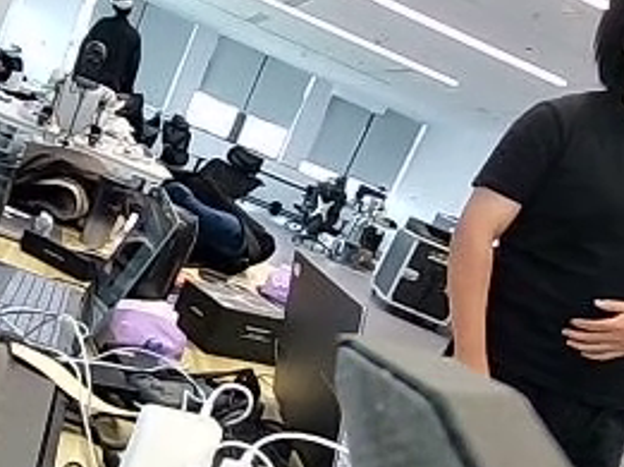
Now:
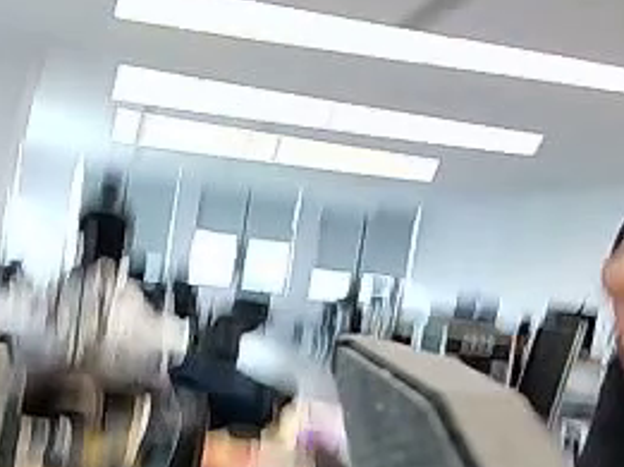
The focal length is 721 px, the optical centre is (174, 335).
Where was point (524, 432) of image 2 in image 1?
on the gripper
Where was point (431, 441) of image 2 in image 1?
on the gripper
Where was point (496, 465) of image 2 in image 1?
on the gripper
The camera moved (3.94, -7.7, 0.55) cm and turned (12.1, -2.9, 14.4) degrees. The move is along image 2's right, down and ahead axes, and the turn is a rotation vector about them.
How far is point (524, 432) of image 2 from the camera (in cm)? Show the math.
Same point in image 1: it moves with the camera, so can't triangulate
Estimated depth ≈ 6.6 cm
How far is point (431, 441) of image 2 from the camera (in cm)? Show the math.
Same point in image 1: it moves with the camera, so can't triangulate
Estimated depth ≈ 6.8 cm
